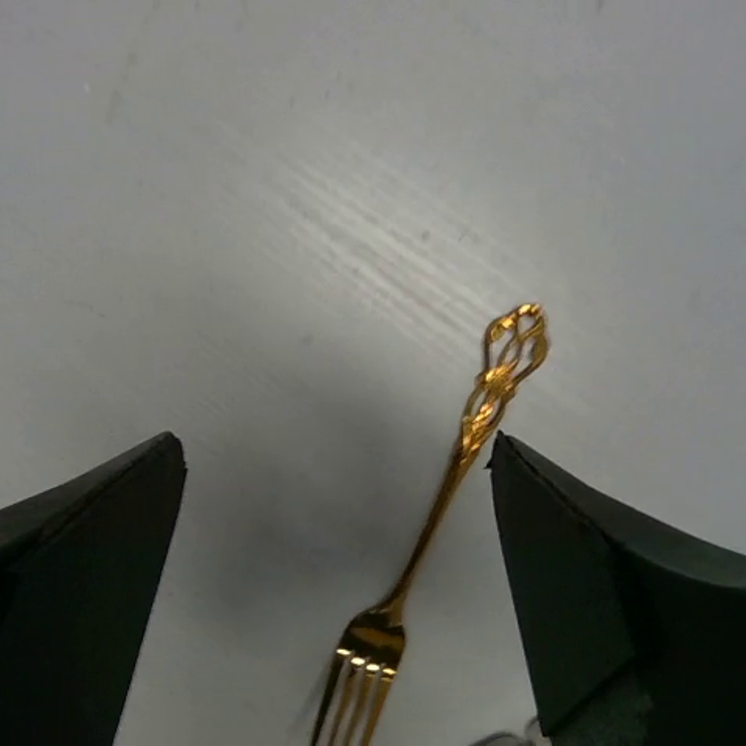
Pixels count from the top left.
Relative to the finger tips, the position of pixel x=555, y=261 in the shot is higher.
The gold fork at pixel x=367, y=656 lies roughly 0.14 metres from the fingertips.
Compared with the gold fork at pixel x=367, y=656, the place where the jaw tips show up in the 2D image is higher.
